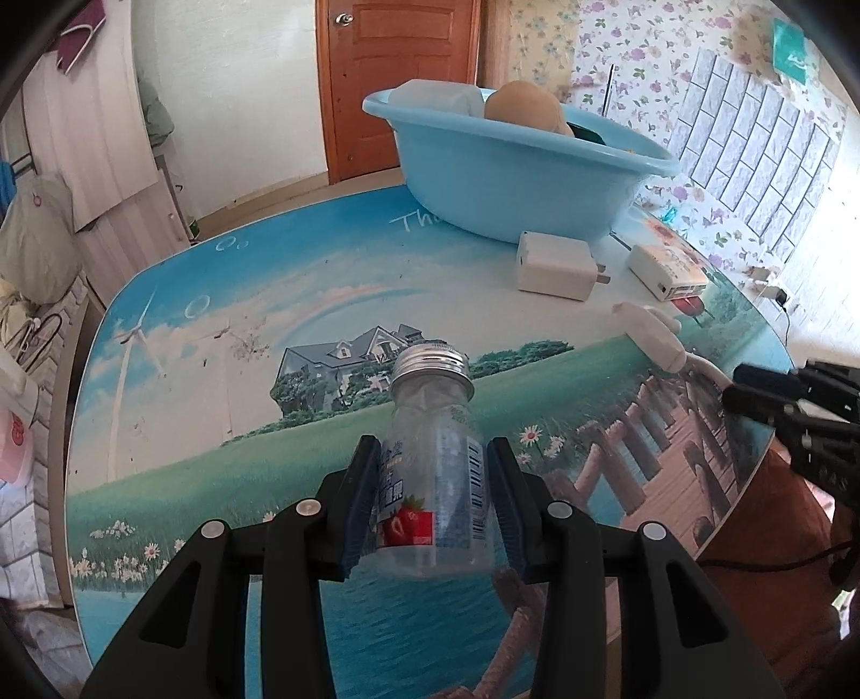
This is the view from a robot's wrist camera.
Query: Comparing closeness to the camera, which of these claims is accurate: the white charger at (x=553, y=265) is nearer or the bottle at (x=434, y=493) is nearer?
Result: The bottle is nearer
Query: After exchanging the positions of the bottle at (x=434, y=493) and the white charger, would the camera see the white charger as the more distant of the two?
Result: No
